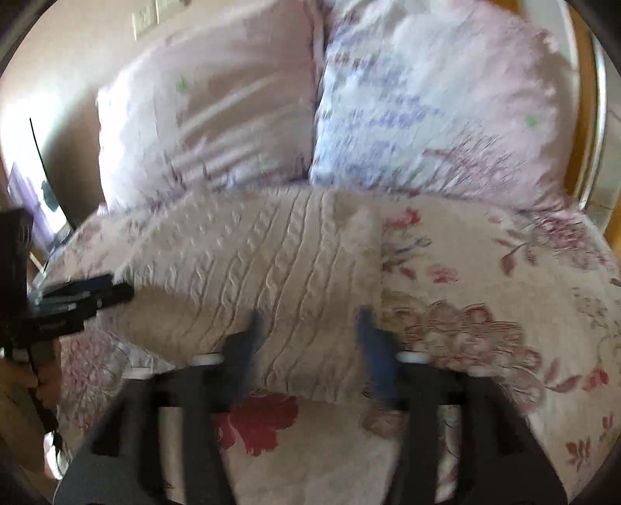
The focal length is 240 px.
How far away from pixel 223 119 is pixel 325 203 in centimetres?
20.6

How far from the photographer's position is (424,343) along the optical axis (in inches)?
6.00

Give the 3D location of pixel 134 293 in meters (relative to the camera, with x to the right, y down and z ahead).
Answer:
(-0.156, 0.037, 0.167)

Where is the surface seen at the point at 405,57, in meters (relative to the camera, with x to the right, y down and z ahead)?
(0.118, -0.242, 0.208)

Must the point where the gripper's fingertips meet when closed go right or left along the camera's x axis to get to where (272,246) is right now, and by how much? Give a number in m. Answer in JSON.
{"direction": "left", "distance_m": 0.031}

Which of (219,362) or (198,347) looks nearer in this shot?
(219,362)

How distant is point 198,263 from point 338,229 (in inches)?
4.72

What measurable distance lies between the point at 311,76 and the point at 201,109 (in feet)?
0.541

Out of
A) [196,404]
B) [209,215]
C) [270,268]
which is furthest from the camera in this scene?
[209,215]

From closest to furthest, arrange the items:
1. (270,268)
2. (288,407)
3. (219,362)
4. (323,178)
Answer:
1. (219,362)
2. (288,407)
3. (270,268)
4. (323,178)

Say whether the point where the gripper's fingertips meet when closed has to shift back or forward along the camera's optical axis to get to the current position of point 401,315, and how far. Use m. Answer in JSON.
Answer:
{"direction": "forward", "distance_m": 0.041}

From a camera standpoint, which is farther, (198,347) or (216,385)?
(198,347)

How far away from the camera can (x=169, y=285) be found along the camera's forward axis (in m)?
0.167

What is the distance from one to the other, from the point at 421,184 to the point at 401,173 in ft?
0.097

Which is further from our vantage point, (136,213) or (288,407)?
(136,213)

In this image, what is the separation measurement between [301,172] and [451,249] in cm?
22.9

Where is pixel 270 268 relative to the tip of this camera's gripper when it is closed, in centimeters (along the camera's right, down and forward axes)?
(-3.0, -2.5, 4.4)

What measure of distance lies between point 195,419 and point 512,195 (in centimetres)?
35.5

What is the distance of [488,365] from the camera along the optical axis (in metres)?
0.125

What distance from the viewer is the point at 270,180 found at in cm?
33.9

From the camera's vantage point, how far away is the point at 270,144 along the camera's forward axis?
12.19 inches

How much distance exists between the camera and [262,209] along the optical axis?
225mm

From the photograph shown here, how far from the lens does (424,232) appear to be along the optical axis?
238 mm

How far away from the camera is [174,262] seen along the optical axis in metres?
0.182

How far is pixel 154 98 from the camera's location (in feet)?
0.844

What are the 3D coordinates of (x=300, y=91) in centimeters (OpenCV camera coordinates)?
(-1.4, -22.4, 28.2)

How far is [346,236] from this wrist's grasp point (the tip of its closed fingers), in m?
0.090
